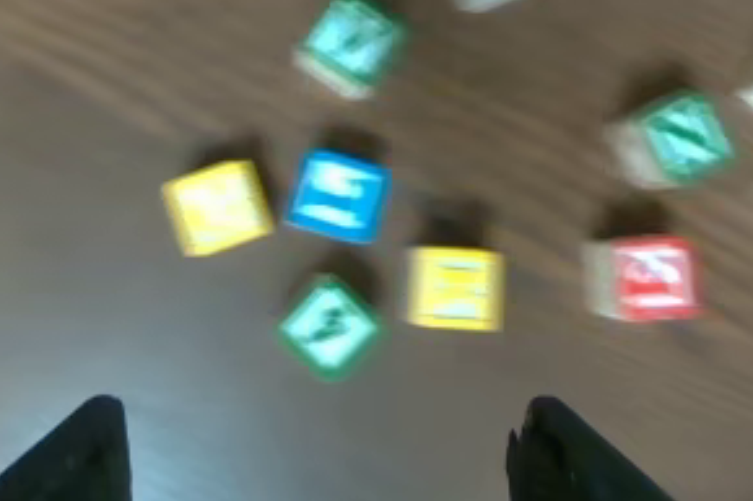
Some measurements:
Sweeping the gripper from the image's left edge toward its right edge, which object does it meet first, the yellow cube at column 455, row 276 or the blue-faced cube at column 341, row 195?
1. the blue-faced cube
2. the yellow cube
1
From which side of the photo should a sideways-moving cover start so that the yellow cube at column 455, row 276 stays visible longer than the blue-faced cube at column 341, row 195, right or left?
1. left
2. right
1
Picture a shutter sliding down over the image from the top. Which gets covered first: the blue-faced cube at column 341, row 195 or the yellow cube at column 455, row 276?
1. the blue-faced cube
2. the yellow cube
1
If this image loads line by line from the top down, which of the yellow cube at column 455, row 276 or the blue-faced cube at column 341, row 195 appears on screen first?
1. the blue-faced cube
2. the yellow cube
1
